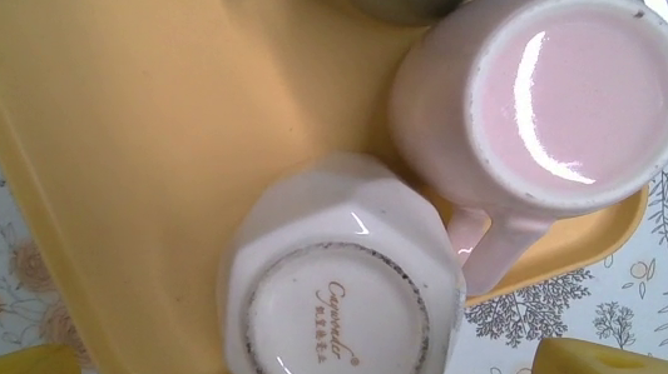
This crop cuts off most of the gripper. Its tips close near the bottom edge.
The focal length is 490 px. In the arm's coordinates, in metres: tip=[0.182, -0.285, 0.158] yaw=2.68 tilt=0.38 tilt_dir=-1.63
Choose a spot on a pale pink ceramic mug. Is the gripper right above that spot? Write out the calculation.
Pale pink ceramic mug: at (540, 104)
Where the gripper would land: (322, 310)
Offset right in the image ≈ 0.053 m
Offset up in the image ≈ 0.051 m
Image right, in the arm's axes = (cos(yaw), sin(yaw)) = (cos(2.68), sin(2.68)) = (-0.895, 0.445)
Image up, in the arm's axes = (-sin(yaw), cos(yaw)) = (-0.445, -0.895)
Move = offset right × image right + offset up × image up = 0.053 × (-0.895, 0.445) + 0.051 × (-0.445, -0.895) = (-0.070, -0.022) m
Target = tip + move = (0.182, -0.285) + (-0.070, -0.022) = (0.112, -0.307) m
Length of the move = √((-0.070)² + (-0.022)²) = 0.073 m
Lined up (within 0.02 m)? 0.073 ≥ 0.02, so no
